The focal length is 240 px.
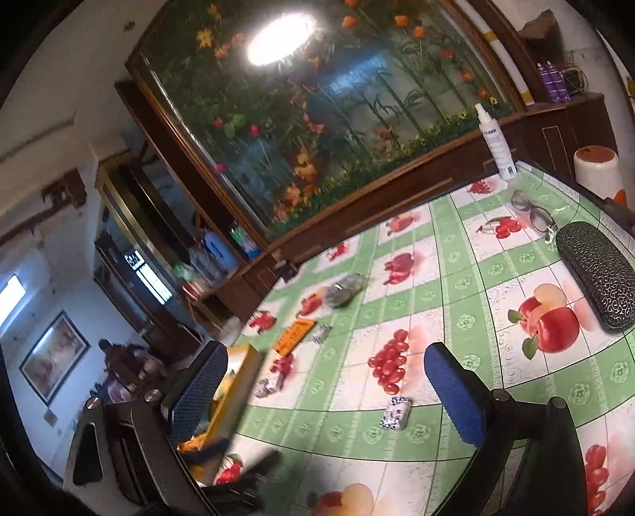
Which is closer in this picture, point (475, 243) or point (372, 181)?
point (475, 243)

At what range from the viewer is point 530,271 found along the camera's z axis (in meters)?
0.217

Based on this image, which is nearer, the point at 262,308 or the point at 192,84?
the point at 262,308

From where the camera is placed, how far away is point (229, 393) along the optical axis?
0.349 m

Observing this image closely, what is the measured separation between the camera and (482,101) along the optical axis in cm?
79.8

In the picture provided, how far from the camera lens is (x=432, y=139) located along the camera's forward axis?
1004mm

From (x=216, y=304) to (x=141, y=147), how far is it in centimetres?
263.4

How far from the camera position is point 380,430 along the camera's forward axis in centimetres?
20.2

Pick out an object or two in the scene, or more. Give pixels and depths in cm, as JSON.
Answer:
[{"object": "lone blue-and-white snack", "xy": [394, 413], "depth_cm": 19.6}]

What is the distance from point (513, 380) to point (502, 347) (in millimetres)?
40

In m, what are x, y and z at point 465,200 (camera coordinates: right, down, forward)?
(0.302, -0.156, 0.444)

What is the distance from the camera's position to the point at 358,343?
334mm

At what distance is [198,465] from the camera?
6.56 inches

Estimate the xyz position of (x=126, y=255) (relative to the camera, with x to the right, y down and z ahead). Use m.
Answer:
(-3.241, -0.291, 3.032)

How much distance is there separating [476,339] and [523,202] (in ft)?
0.824

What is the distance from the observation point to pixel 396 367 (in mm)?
257

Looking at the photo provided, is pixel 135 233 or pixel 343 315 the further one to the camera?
pixel 135 233

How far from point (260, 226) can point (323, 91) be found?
964mm
